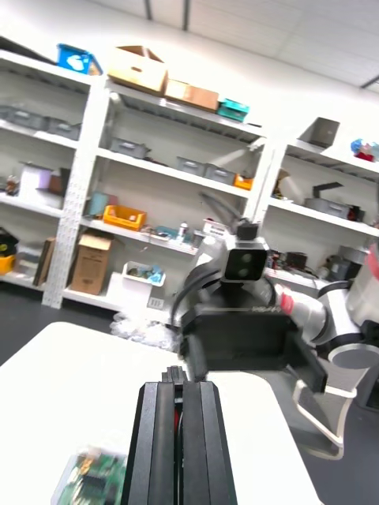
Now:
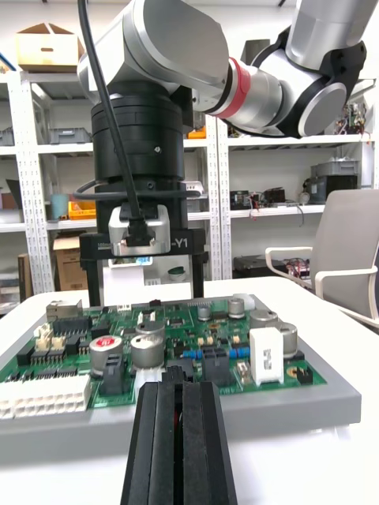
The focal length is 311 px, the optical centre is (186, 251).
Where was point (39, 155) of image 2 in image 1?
[96, 156]
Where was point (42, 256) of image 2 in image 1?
[67, 245]
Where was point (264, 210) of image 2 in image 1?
[281, 273]
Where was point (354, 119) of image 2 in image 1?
out of view
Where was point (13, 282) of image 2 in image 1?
[33, 258]
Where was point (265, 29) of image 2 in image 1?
[341, 105]
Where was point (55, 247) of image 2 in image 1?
[81, 242]
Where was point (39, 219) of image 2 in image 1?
[76, 212]
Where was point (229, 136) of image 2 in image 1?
[272, 195]
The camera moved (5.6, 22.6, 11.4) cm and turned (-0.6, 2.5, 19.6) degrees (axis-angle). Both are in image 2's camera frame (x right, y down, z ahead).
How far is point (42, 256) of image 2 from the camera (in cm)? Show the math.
In image 1: (67, 245)
Lens distortion: small
Corrected for the turn = (67, 245) rotated by (0.6, -2.5, -19.6) degrees = (56, 285)
Shift in y = 285 - 256 = 29 px
Pixels from centre = 285 - 251 = 34 px
Depth = (focal length × move down - pixels from centre × move ahead) / shift = (311 × 22.6 - 34 × 11.4) / 29 = (7028.6 - 387.6) / 29 = 6641 / 29 = 229.0 cm
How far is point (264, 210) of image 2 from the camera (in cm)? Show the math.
In image 1: (281, 273)
Lens distortion: small
Corrected for the turn = (281, 273) rotated by (0.6, -2.5, -19.6) degrees = (268, 239)
Shift in y = 239 - 210 = 29 px
Pixels from centre = 239 - 251 = -12 px
Depth = (focal length × move down - pixels from centre × move ahead) / shift = (311 × 22.6 - (-12) × 11.4) / 29 = (7028.6 - (-136.8)) / 29 = 7165.4 / 29 = 247.1 cm
